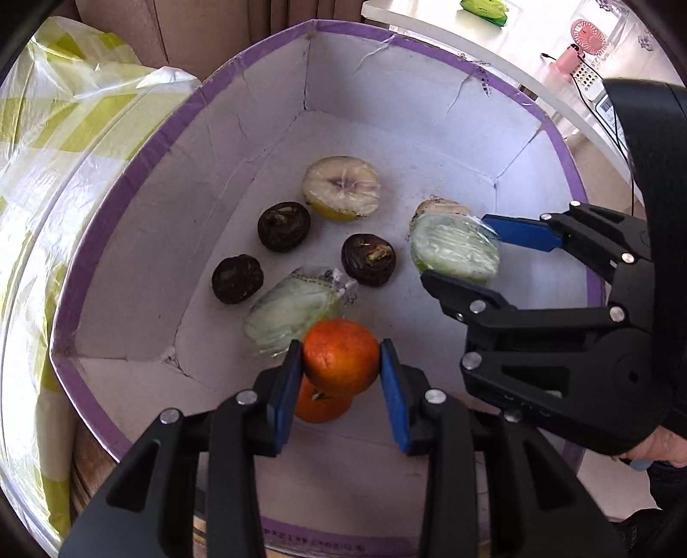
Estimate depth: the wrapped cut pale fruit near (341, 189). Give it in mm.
188
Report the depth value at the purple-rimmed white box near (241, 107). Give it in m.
0.144
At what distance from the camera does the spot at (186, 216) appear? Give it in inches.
5.5
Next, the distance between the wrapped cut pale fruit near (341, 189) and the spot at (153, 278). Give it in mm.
143
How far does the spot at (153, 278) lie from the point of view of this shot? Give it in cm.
12.3
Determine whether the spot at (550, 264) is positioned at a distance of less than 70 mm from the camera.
nope
